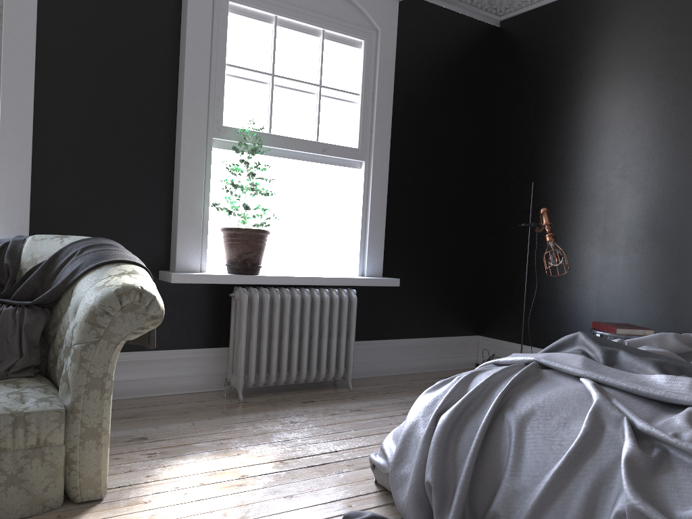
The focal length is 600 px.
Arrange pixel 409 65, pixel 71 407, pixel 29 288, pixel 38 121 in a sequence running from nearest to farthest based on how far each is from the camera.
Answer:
pixel 71 407, pixel 29 288, pixel 38 121, pixel 409 65

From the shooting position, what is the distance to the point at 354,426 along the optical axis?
3.90m

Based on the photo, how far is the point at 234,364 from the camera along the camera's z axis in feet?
14.5

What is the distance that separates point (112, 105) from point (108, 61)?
29 centimetres

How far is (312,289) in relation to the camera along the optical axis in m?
4.71

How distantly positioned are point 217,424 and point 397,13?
3704 millimetres

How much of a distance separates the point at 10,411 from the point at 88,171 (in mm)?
2077

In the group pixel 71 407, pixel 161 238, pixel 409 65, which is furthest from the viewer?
pixel 409 65

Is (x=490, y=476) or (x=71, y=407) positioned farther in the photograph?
(x=71, y=407)

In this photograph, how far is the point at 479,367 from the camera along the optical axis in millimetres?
2972

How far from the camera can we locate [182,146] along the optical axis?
4.23 m

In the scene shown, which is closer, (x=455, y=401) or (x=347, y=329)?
(x=455, y=401)

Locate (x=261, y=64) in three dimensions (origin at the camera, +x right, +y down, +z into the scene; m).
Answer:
(-0.64, -1.58, 4.58)

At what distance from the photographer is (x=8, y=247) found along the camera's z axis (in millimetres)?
3163

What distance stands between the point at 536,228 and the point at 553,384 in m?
2.54

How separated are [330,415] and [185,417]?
0.96 metres

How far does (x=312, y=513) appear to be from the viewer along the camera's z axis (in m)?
2.60

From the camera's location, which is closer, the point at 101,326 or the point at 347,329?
the point at 101,326

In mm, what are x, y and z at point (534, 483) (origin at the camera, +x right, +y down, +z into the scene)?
(663, 744, 2102)

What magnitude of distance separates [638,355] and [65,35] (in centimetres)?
387

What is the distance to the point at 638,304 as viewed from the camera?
476 cm

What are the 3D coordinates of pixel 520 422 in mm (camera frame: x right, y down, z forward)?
(669, 577, 2295)

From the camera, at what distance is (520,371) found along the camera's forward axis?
2536 mm
